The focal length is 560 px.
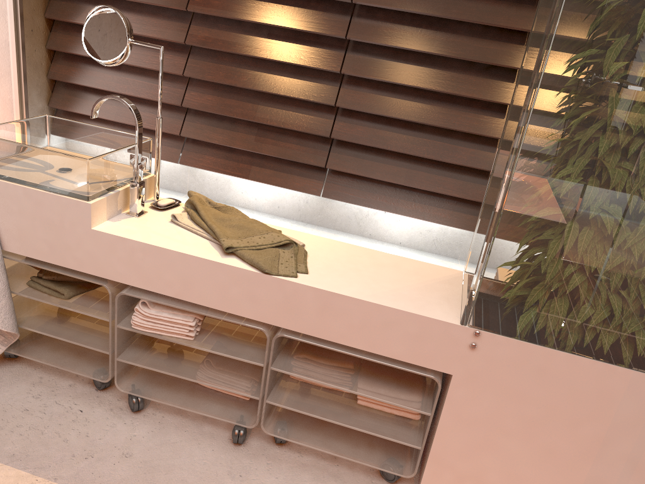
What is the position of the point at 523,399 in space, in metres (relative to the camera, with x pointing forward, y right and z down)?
(1.46, 0.52, 0.41)

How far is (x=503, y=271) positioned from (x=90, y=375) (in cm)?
135

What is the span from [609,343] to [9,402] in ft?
5.78

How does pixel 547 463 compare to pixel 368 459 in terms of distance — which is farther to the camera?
pixel 368 459

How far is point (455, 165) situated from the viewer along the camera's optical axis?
331cm

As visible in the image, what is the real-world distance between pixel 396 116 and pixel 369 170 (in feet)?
1.19

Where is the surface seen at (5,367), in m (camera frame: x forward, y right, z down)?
(1.92, -1.09, 0.43)

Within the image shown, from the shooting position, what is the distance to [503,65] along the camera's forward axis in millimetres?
2984

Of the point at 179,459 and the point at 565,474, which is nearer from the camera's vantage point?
the point at 565,474

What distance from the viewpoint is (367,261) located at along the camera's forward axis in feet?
5.58

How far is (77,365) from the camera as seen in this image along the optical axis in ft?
6.15

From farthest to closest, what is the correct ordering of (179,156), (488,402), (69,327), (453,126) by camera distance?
(179,156), (453,126), (69,327), (488,402)

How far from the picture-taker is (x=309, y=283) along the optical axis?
4.97 ft

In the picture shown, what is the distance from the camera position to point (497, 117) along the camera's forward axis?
3.13 meters

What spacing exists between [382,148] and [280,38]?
2.90 ft

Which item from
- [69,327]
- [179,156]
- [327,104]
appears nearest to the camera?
[69,327]

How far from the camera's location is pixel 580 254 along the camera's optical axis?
1288 millimetres

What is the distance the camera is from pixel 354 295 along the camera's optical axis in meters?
1.49

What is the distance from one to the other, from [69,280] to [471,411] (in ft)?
4.34

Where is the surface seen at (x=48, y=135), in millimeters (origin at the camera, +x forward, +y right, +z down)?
(1946, -956, -370)

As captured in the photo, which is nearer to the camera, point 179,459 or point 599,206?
point 599,206

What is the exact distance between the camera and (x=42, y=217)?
1652mm

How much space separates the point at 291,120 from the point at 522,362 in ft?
7.71
